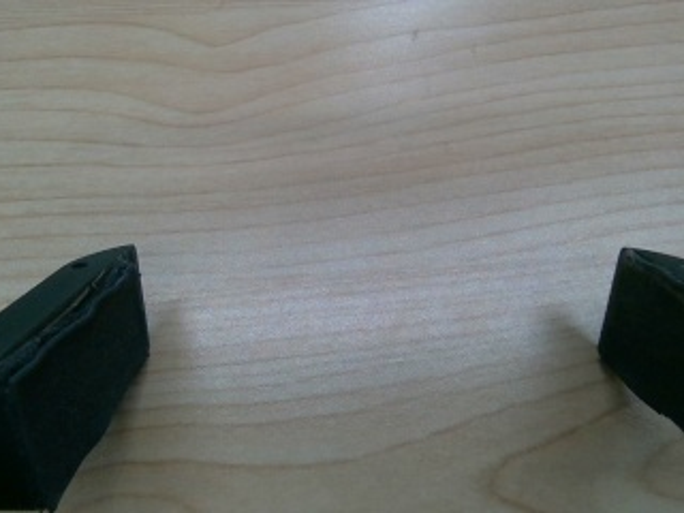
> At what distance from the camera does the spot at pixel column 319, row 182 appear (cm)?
11.6 centimeters
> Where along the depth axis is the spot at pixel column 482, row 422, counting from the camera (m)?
0.094 meters
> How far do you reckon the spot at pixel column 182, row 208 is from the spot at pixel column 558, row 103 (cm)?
10.4 centimeters
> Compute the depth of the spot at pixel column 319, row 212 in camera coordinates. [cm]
11.3 centimeters
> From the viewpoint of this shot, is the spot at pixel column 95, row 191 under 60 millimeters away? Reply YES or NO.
NO
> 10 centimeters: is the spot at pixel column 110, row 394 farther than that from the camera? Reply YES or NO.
NO
